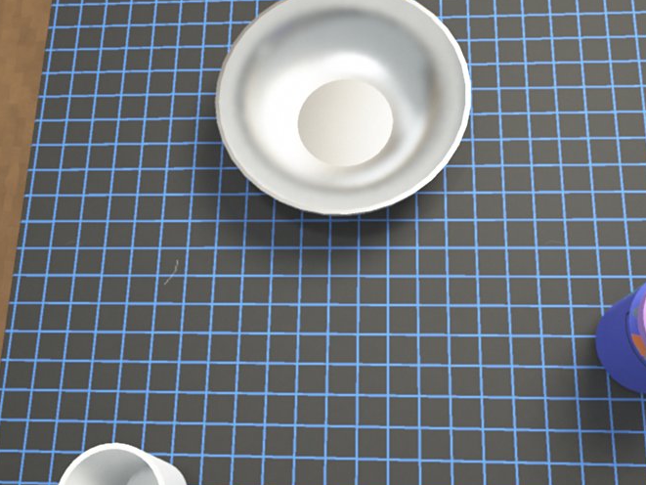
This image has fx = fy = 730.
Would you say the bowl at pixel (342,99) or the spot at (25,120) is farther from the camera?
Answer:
the spot at (25,120)
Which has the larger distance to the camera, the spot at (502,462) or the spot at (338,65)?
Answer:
the spot at (338,65)
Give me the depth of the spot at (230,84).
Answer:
58.9 cm
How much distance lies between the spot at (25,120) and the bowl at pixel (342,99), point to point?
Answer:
132.0 cm
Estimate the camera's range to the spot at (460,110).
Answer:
56.6 cm
